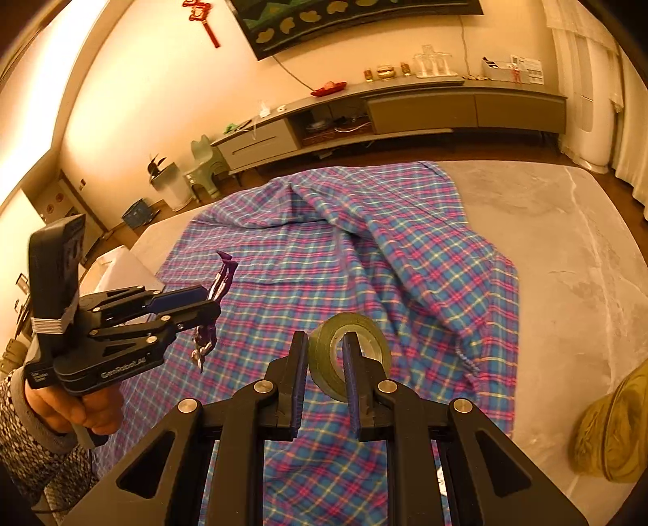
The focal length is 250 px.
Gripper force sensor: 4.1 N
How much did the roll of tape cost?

Can't tell from the photo.

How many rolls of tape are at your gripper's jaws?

There is one roll of tape at the jaws.

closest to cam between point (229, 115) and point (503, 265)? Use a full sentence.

Weighing point (229, 115) against point (503, 265) for camera distance, the nearer is point (503, 265).

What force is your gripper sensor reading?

4.1 N

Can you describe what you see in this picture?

A roll of tape is at the gripper's jaws above a blue and pink checked cloth on a marbled table, with a person's hand holding another black gripper on the left and a long cabinet below a TV in the background.

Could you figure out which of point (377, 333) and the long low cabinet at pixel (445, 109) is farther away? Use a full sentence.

As for point (377, 333) and the long low cabinet at pixel (445, 109), the farther away is the long low cabinet at pixel (445, 109).

